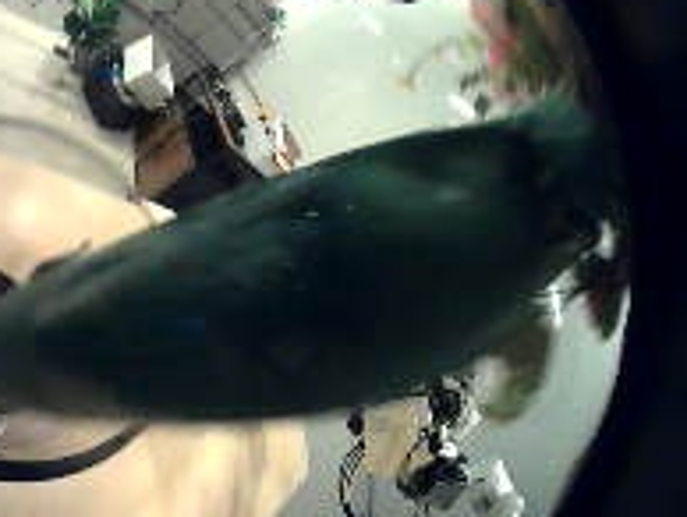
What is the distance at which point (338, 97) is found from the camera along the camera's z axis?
1574mm

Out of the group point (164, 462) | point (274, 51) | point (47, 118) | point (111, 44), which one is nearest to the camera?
point (164, 462)

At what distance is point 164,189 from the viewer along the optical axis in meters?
1.193

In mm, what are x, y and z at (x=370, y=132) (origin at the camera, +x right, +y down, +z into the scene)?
(198, -652, 1504)

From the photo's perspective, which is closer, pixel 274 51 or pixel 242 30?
pixel 242 30

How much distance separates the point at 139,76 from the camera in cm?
101.0

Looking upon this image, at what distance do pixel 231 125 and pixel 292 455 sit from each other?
1.496 meters

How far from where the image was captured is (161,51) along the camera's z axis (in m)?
1.222

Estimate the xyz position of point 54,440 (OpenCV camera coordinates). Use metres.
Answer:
(-0.083, 0.070, 0.042)

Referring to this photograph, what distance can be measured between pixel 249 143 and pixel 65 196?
1446 millimetres

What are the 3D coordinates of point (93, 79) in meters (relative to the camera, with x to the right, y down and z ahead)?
(-1.364, -1.249, 0.963)

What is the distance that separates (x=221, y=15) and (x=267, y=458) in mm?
2309

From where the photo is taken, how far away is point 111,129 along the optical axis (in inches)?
46.33

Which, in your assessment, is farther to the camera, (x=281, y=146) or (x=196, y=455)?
(x=281, y=146)

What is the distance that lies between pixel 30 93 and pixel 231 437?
1.885 m

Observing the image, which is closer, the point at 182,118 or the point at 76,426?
the point at 76,426

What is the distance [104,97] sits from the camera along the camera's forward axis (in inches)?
39.28

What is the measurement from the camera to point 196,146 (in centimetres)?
119.8

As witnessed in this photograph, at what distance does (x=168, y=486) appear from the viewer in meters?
0.261

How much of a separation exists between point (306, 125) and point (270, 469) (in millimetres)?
1651

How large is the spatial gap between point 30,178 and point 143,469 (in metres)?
0.389

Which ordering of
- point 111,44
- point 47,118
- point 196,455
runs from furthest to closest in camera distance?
point 111,44
point 47,118
point 196,455

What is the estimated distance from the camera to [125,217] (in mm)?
88
